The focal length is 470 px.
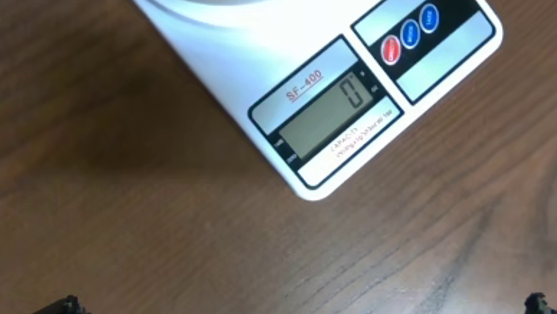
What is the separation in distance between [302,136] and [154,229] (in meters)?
0.096

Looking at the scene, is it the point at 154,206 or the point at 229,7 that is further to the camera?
the point at 154,206

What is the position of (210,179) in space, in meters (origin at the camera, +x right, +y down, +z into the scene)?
(-0.037, 0.013, 0.265)

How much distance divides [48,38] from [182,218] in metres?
0.127

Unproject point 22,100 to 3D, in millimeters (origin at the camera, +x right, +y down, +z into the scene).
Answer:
(-142, -31, 270)

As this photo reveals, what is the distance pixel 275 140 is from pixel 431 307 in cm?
12.8

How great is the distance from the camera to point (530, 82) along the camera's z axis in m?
0.271

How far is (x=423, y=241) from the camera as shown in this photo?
261mm

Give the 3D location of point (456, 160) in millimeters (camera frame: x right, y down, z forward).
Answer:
(104, 2, 266)

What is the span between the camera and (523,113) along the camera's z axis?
26.9 cm

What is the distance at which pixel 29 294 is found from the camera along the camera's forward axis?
0.844ft

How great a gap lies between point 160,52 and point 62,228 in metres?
0.111

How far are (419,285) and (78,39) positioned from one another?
0.238 metres

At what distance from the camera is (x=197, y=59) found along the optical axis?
25.0 centimetres

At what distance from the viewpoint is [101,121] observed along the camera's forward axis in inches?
10.57

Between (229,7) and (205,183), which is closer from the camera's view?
(229,7)

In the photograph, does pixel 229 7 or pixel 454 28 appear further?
pixel 454 28

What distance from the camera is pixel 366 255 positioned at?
0.852 feet

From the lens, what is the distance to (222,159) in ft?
0.872

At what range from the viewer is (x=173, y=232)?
261 mm

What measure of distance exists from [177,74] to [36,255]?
125mm
